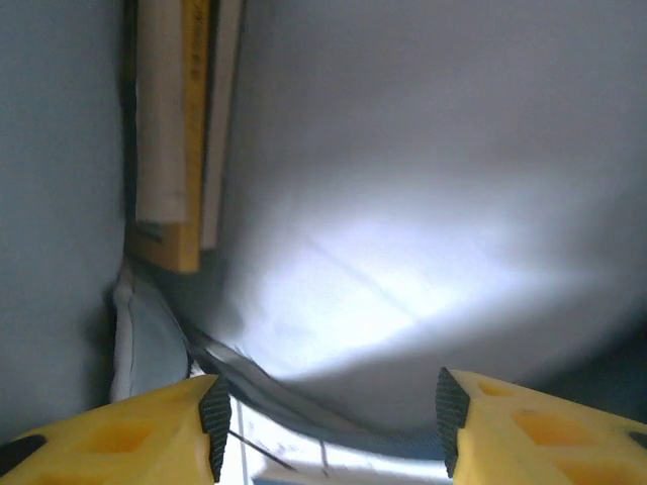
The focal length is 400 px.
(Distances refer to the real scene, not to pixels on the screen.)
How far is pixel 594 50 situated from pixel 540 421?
0.122 m

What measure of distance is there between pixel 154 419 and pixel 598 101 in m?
0.157

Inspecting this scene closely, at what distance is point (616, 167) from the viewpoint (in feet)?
0.430

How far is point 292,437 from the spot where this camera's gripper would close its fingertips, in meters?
0.211

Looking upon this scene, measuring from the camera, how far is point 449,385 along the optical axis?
8.4 cm

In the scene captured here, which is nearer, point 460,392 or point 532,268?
point 460,392

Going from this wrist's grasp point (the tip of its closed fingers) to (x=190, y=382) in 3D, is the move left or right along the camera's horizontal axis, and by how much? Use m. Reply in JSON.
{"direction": "left", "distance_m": 0.030}

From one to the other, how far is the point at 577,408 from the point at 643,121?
0.103m

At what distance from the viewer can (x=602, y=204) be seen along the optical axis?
135 mm

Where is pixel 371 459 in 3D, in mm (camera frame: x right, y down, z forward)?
(27, 121, 225)

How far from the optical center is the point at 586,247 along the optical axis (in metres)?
0.139

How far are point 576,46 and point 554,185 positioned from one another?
46 millimetres

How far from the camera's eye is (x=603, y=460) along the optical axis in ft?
0.184

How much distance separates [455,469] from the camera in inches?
3.19

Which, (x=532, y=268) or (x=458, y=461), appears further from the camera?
(x=532, y=268)

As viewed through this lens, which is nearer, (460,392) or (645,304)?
(460,392)

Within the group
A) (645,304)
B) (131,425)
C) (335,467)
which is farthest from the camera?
(335,467)

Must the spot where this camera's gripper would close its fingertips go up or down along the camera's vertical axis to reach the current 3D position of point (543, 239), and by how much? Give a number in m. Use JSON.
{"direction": "up", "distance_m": 0.037}

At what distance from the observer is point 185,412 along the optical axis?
2.79 inches

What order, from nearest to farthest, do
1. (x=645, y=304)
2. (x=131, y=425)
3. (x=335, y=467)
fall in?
(x=131, y=425) → (x=645, y=304) → (x=335, y=467)

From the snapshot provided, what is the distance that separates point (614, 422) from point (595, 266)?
0.292 ft

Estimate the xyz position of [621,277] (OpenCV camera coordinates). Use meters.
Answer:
(0.099, 0.010, 0.131)

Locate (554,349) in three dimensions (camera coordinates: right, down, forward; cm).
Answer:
(8.7, 3.8, 14.8)

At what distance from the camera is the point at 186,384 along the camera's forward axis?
84 mm

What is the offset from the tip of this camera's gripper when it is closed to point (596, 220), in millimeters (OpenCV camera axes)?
(92, -43, 43)

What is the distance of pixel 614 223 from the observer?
13.3cm

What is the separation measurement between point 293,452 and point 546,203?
0.760ft
